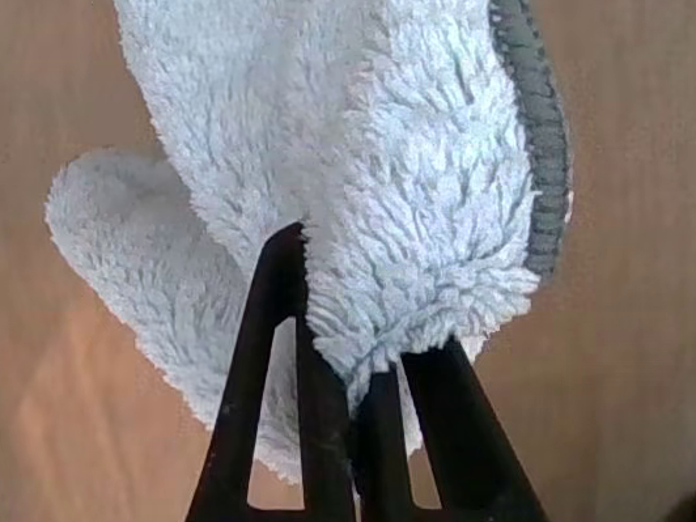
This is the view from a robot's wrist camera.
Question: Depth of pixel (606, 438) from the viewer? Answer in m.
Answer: 0.568m

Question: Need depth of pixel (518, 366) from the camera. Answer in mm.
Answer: 528mm

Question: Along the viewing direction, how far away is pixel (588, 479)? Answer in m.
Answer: 0.581m

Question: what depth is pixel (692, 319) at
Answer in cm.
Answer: 54.1cm

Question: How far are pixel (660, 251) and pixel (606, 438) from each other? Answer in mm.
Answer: 133mm

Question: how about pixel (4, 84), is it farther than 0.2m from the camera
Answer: Yes

